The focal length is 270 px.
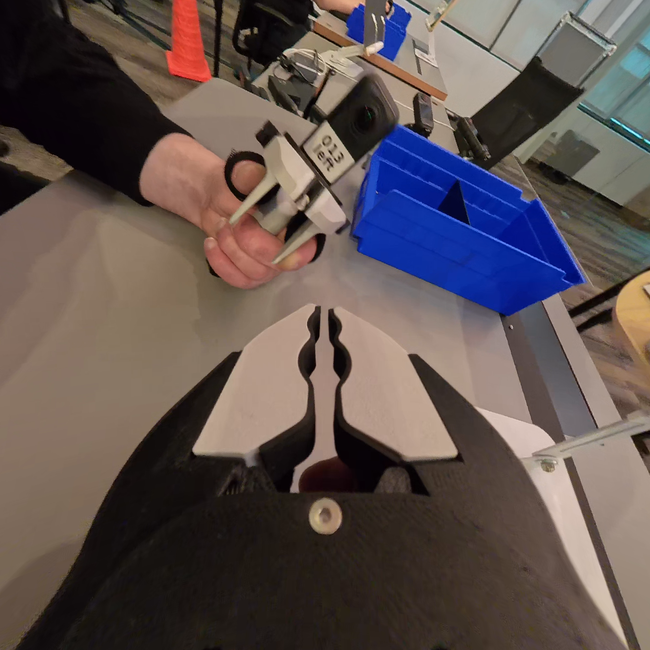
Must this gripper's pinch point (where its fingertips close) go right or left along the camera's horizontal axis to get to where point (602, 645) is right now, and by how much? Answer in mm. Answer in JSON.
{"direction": "right", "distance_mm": 40}

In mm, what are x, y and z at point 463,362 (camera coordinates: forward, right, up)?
(340, 173, -47)

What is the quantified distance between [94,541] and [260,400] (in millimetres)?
41

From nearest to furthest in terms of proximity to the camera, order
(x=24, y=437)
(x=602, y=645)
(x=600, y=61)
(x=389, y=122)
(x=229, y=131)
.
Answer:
(x=602, y=645) → (x=24, y=437) → (x=389, y=122) → (x=229, y=131) → (x=600, y=61)

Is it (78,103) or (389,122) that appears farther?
(78,103)

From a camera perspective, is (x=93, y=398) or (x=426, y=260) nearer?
(x=93, y=398)

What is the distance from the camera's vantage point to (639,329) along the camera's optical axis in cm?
18.1

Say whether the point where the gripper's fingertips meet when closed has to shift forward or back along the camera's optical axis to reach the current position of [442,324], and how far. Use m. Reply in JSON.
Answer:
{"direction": "forward", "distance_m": 0.221}

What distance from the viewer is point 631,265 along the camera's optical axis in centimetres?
335.9

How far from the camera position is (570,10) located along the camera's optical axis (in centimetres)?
327.1

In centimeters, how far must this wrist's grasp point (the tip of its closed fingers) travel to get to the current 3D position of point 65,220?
28.1

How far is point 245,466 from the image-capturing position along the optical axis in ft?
0.20

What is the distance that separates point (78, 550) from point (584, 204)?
238.18 inches

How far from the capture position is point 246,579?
0.140 ft

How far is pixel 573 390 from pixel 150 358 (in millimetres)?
526

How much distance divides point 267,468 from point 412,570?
37mm

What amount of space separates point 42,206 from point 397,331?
0.38 m

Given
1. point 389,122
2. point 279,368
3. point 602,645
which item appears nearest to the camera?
point 602,645

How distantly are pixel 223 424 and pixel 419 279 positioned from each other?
38.1 centimetres

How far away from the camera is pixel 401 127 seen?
0.42m

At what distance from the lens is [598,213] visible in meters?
4.20

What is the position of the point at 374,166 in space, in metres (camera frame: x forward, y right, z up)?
(0.436, 0.080, 0.253)

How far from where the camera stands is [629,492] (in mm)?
320

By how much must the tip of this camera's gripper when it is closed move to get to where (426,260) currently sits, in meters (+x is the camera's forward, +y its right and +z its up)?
(0.225, 0.136, 0.080)

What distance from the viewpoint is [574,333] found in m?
0.47

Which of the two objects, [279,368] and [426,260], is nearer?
[279,368]

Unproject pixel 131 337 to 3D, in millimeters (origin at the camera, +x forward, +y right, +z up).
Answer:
(221, -157, -10)
